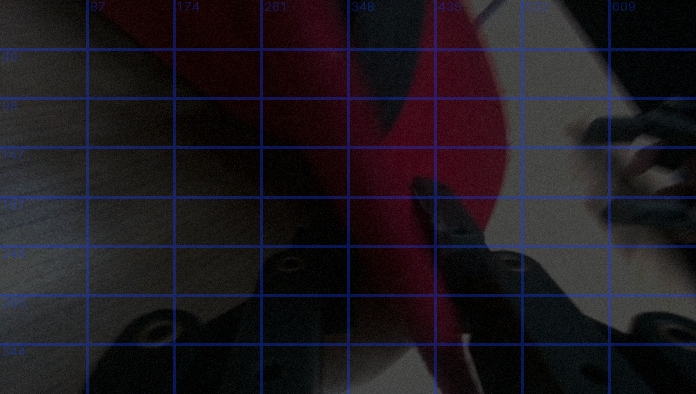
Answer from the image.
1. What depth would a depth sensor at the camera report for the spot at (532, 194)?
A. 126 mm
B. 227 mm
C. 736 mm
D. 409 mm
B
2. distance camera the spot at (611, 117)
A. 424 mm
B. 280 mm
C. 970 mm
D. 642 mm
B
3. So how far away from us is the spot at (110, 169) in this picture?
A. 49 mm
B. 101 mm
B
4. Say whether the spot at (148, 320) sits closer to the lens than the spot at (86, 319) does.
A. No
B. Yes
B
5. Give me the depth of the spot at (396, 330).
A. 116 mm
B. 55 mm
A
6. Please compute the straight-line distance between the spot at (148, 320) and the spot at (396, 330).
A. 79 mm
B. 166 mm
A
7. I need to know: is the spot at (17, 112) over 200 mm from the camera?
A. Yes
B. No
B
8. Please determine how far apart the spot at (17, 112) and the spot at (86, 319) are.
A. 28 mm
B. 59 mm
B
